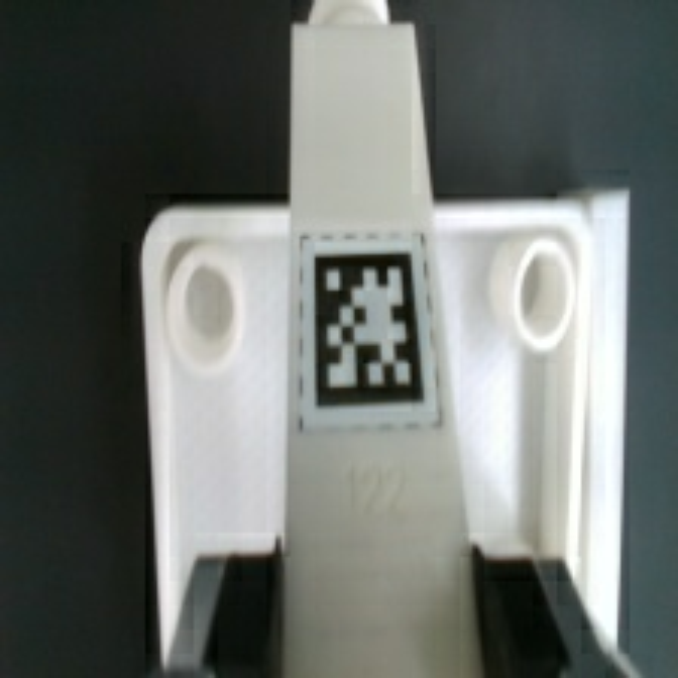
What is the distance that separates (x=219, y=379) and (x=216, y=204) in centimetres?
4.9

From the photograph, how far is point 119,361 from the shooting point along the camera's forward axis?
23.3cm

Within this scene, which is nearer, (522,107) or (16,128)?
(16,128)

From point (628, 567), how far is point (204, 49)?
0.30 meters

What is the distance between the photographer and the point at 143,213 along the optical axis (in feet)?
0.75

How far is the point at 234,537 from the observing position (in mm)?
250

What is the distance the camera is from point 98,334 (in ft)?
0.76

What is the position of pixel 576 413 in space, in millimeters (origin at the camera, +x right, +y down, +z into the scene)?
(122, 24, 252)

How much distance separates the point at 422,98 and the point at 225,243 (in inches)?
4.27

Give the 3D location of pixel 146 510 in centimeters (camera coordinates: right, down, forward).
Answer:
(-9.9, 5.0, 24.2)

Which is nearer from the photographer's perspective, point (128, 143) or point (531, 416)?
point (128, 143)

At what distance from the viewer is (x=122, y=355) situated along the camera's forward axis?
9.18 inches

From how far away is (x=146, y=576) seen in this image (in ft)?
0.81

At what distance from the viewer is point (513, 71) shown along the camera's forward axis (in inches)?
10.03

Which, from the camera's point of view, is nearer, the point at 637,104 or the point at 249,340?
the point at 249,340

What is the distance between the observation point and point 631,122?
0.889 feet

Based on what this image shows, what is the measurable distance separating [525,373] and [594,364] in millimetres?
35

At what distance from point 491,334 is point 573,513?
6.9 cm

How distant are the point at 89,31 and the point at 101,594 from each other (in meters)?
0.15

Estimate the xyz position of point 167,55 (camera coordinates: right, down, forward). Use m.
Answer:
(-0.083, -0.073, 0.226)

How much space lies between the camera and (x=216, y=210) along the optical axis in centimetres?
22.7
